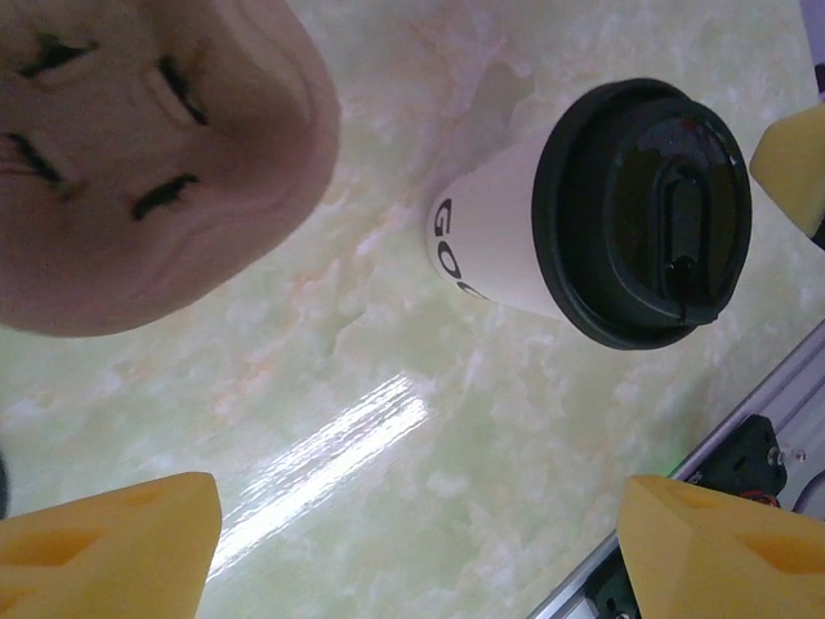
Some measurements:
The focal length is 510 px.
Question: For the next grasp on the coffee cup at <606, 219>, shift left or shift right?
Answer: right

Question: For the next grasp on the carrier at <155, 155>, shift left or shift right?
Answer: left

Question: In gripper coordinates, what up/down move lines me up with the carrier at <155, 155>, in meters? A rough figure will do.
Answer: up 0.04

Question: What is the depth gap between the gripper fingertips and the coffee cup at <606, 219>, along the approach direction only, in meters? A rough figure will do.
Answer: 0.07

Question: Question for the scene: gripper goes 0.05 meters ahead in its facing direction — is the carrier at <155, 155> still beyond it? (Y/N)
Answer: Y

